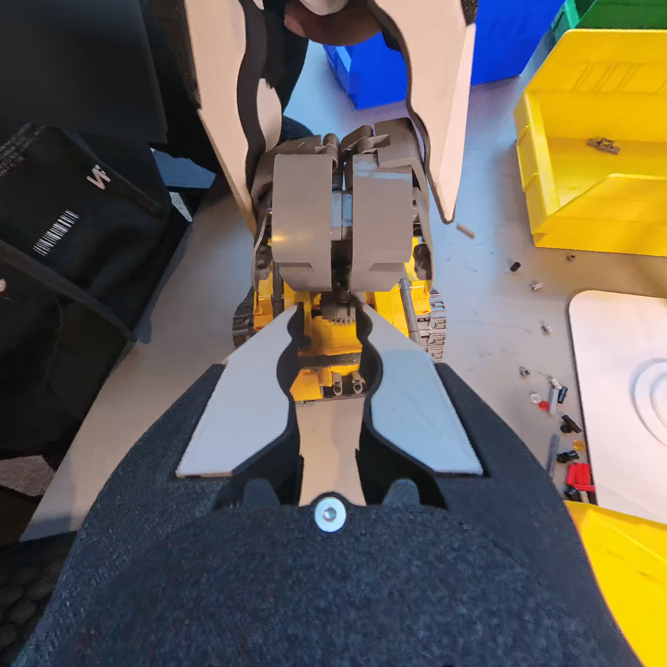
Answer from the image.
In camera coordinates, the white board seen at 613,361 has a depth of 0.26 m.
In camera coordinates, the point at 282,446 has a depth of 0.07 m.
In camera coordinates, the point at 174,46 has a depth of 0.11 m.
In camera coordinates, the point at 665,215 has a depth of 0.25 m.
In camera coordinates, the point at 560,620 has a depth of 0.04 m.
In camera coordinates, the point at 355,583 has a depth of 0.04 m.
